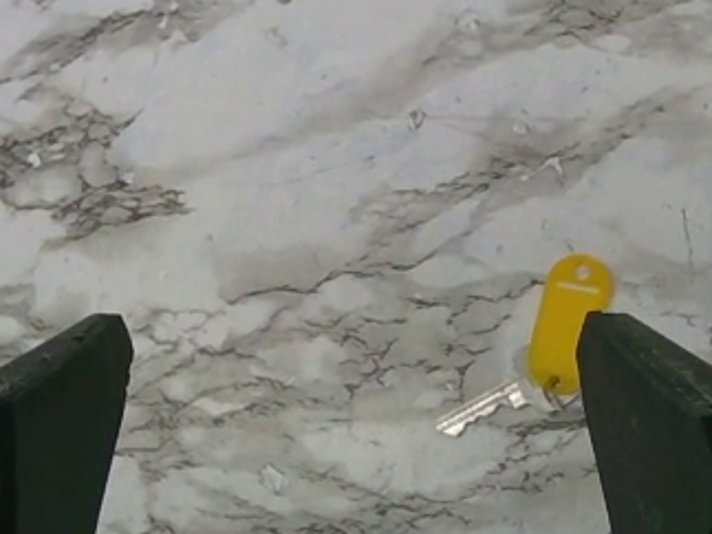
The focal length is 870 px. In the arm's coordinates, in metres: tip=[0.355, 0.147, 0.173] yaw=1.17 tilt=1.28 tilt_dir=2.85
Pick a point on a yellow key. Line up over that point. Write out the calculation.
Yellow key: at (580, 283)
Spot straight below the gripper: (528, 441)
Offset right in the picture: about 0.023 m
Offset up in the picture: about 0.051 m
Picture right, in the arm's axes = (cos(yaw), sin(yaw)) = (cos(1.17), sin(1.17)) = (0.390, 0.921)
Picture up, in the arm's axes = (-sin(yaw), cos(yaw)) = (-0.921, 0.390)
Move = offset right * picture right + offset up * picture up = 0.023 * (0.390, 0.921) + 0.051 * (-0.921, 0.390) = (-0.038, 0.041) m
Goal = tip + move = (0.355, 0.147) + (-0.038, 0.041) = (0.317, 0.188) m
Distance to move = sqrt((-0.038)^2 + 0.041^2) = 0.056 m
Lined up already (within 0.02 m)? 0.056 >= 0.02, so no
